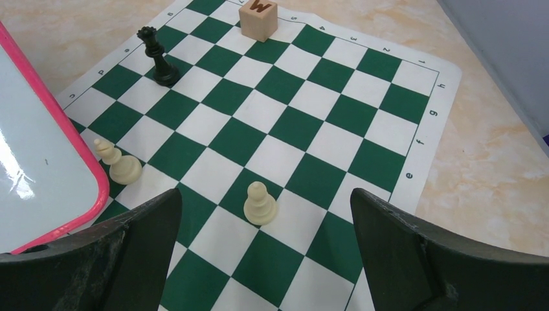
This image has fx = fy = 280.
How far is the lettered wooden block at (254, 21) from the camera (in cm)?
30.3
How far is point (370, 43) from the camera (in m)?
0.302
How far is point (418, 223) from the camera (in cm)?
9.8
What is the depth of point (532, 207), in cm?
20.6
